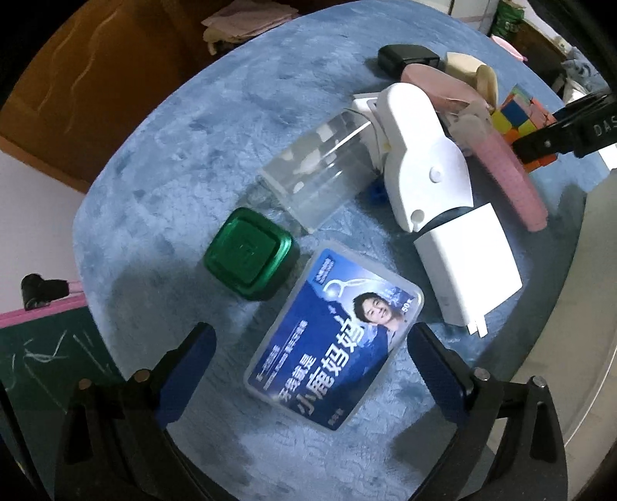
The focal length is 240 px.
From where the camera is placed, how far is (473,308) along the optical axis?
9.9 centimetres

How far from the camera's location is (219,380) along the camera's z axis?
13.3cm

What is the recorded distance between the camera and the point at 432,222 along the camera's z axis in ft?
0.44

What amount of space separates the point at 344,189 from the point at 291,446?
0.563 feet

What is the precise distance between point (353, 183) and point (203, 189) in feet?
0.35

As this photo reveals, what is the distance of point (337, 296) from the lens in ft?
0.34

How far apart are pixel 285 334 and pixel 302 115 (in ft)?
0.50

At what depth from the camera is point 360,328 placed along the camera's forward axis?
100mm

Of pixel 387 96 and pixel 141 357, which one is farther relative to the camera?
pixel 141 357

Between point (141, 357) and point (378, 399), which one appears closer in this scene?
point (378, 399)

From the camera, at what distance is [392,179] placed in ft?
0.38

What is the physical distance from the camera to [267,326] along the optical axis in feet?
0.45

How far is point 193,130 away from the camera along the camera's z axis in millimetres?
169

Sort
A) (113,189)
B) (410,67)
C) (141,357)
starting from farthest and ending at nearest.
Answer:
1. (113,189)
2. (141,357)
3. (410,67)

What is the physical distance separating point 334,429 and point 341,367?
35 millimetres

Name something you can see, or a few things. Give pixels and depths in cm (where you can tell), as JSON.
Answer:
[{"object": "blue plush mat", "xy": [173, 153], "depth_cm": 16.7}, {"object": "blue dental floss box", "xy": [331, 335], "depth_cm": 10.1}, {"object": "green square cap", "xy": [251, 254], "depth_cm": 10.6}, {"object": "cube", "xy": [517, 115]}]

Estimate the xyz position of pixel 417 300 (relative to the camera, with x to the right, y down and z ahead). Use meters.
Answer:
(0.049, 0.020, 0.100)

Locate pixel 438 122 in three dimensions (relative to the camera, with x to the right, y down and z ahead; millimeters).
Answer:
(71, -75, 102)
